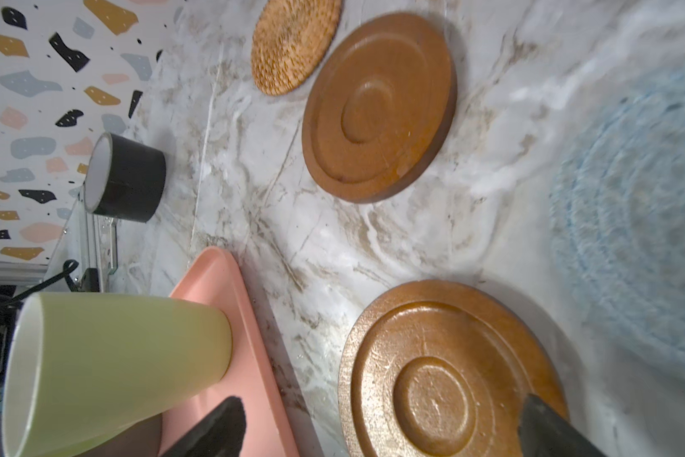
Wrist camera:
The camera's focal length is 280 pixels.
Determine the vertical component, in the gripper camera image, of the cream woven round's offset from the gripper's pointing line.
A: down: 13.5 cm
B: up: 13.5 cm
B
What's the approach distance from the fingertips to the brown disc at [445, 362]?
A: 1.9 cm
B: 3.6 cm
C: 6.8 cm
B
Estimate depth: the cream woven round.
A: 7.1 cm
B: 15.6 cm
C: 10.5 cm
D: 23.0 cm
D
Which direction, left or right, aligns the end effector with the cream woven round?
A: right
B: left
B
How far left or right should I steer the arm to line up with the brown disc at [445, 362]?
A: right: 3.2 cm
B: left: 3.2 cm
A
